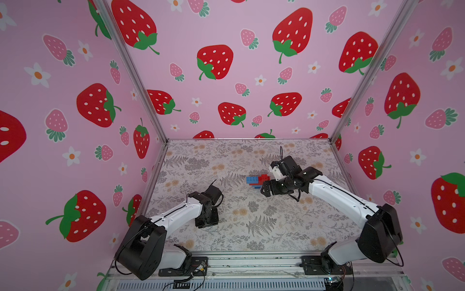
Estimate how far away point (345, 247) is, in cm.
56.3
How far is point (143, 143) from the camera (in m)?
1.018
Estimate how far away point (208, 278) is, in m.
0.726
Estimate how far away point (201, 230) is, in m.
0.850
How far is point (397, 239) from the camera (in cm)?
45.3
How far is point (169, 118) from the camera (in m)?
1.134
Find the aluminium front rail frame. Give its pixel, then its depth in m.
(307, 270), 0.739 m
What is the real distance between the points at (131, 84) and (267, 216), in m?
0.971
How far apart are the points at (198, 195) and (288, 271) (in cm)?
50.1
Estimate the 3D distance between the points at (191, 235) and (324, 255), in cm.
57.4
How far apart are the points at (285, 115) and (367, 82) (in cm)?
44.0
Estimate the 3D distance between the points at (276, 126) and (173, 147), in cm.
71.1
